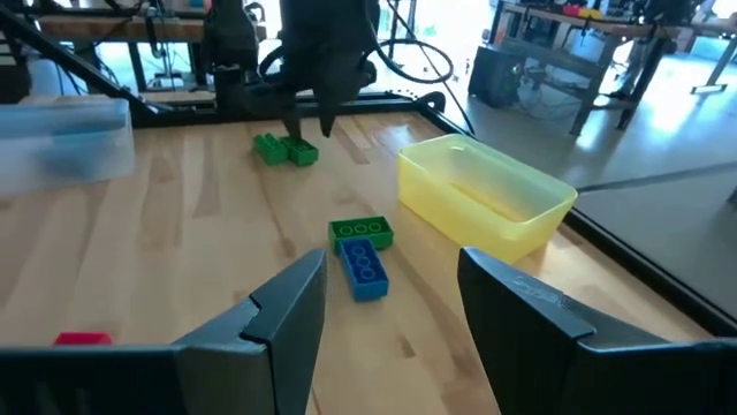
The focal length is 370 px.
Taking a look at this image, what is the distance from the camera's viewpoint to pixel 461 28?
13.946ft

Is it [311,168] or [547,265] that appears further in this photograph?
[311,168]

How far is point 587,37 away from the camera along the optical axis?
10.862 feet

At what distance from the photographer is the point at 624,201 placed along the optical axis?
2259mm

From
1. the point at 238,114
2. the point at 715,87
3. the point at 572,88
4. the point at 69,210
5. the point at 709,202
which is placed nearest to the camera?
the point at 69,210

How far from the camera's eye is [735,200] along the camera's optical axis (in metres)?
2.33

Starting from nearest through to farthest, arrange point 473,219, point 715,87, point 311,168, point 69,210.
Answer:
point 473,219 < point 69,210 < point 311,168 < point 715,87

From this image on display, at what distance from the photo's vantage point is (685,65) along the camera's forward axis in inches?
177.00

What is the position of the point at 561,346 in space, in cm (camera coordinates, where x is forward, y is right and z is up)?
(6.1, 3.2, -2.3)

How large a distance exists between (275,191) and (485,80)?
355.3cm

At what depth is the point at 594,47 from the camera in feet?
10.72

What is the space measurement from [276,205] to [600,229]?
1.287ft

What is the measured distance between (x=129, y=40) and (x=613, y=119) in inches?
149.93

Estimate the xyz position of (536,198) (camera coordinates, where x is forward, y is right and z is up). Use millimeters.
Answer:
(453, 206, 8)

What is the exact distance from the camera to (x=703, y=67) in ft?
14.23

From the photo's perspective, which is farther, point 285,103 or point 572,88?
point 572,88

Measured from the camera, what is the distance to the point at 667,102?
3877mm

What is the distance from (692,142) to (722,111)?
1.19 m

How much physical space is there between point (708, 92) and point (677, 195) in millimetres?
2874

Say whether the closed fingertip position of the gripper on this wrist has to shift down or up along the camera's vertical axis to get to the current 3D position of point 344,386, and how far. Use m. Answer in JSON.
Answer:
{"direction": "down", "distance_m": 0.116}

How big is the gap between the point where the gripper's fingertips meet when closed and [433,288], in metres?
0.27

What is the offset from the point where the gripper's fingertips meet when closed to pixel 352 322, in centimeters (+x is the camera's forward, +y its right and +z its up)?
(21.6, -2.2, -8.3)

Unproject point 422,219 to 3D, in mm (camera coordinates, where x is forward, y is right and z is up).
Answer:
(463, 69, -18)

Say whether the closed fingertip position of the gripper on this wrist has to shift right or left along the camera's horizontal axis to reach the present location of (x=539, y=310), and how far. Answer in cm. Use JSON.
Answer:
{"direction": "right", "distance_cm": 2.1}

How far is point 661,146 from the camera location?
9.864ft

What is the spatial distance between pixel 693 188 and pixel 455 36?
286.0 centimetres

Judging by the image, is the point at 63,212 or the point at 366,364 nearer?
the point at 366,364
